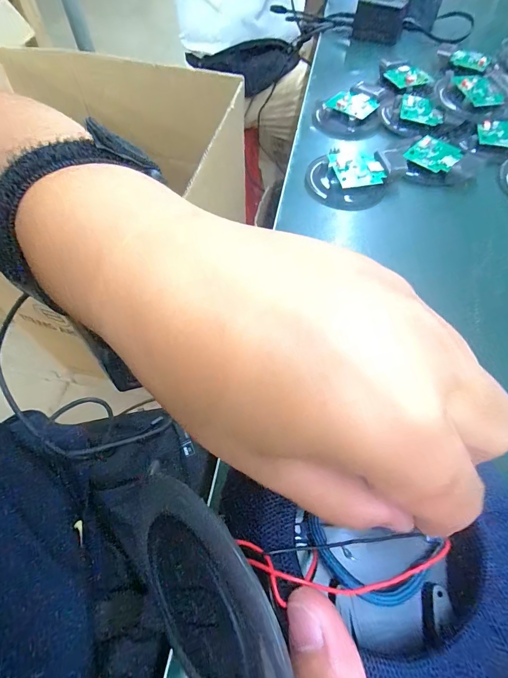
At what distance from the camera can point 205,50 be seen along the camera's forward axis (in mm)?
888

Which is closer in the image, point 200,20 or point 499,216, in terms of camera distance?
point 499,216

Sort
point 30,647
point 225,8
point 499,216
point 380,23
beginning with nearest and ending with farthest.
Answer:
point 30,647, point 499,216, point 380,23, point 225,8

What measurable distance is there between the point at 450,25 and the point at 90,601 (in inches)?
39.18

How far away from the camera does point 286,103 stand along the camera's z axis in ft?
2.975

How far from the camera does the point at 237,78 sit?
0.616 metres

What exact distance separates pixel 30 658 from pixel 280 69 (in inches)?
46.28

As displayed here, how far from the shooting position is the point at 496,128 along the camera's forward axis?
0.409 metres

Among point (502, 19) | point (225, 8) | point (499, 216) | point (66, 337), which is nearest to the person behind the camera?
point (499, 216)

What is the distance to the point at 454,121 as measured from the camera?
428 mm

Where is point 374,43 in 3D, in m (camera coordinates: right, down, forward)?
(0.210, -0.512, 0.583)

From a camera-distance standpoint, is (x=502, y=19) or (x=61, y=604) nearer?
(x=61, y=604)

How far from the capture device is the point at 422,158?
38.9 centimetres

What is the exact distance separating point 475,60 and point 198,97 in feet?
1.580

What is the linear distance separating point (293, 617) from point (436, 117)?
0.540 meters

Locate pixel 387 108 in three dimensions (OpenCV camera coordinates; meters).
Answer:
(0.178, -0.308, 0.447)

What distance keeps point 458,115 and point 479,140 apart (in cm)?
5.3

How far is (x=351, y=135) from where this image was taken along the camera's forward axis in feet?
1.460

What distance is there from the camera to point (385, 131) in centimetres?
44.1

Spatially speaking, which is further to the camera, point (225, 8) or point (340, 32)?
point (225, 8)

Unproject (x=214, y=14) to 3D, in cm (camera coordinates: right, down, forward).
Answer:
(-9.9, -80.9, 83.7)

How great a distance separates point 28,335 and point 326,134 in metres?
1.000

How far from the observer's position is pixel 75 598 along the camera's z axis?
29.1 cm
